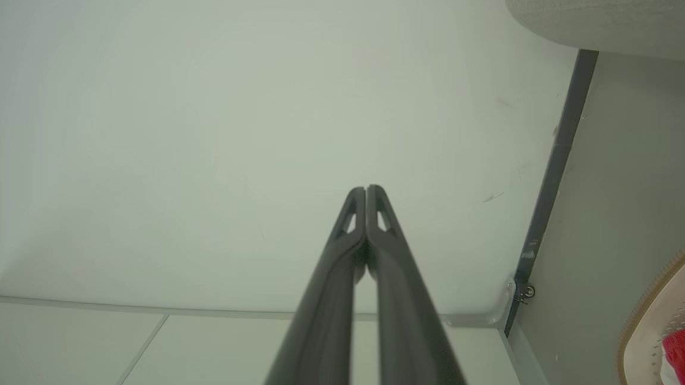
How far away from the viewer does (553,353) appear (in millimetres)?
795

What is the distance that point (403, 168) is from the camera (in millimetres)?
819

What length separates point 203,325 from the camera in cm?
108.6

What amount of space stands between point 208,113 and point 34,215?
794 mm

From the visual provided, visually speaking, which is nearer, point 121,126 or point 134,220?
point 121,126

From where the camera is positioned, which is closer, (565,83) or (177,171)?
(565,83)

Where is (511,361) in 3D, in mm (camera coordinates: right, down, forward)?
(544, 542, 869)

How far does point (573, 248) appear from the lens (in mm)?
739

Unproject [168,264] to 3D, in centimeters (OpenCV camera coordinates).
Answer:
(-62.4, 26.0, 104.7)

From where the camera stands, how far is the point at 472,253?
36.77 inches

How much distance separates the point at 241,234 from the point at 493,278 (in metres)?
0.872

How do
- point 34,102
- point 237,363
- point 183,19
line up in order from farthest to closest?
point 237,363 → point 34,102 → point 183,19

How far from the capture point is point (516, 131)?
2.456ft

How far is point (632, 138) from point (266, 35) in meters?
0.814

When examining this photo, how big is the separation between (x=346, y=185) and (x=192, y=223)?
0.530 metres

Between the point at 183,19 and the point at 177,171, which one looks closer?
the point at 183,19

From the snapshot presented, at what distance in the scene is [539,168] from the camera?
2.587ft

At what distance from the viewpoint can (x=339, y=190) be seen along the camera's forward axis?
2.823 ft

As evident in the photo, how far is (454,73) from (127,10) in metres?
0.756

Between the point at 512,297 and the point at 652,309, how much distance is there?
601 mm

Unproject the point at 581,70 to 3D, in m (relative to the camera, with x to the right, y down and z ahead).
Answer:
(0.566, -0.291, 0.664)

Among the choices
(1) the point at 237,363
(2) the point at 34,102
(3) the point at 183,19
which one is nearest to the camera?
(3) the point at 183,19

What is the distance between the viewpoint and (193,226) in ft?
3.142
